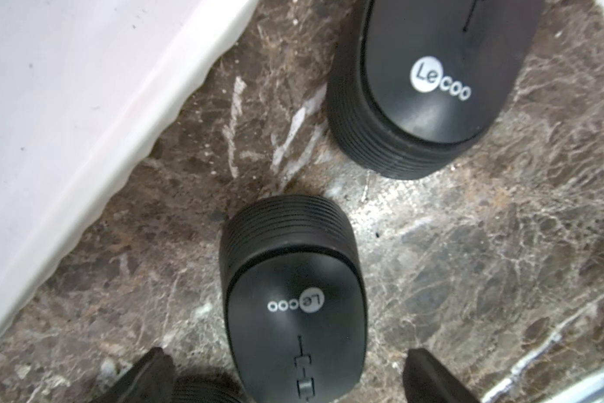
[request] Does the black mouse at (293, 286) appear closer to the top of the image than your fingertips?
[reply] Yes.
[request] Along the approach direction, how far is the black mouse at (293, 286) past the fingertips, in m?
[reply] 0.017 m more.
